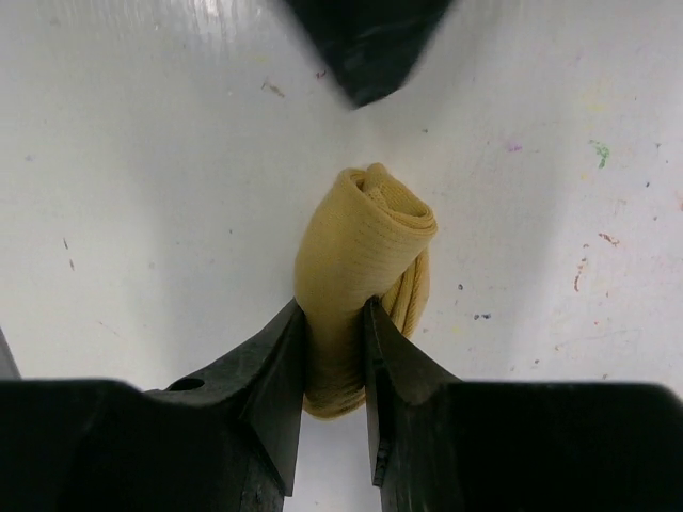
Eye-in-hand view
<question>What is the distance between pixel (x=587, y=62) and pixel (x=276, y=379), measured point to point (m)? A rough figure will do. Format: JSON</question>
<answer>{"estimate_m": 0.13}</answer>
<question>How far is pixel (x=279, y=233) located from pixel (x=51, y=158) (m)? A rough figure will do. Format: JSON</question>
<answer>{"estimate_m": 0.07}</answer>
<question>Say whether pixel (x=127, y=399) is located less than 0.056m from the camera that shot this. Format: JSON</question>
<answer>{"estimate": true}</answer>
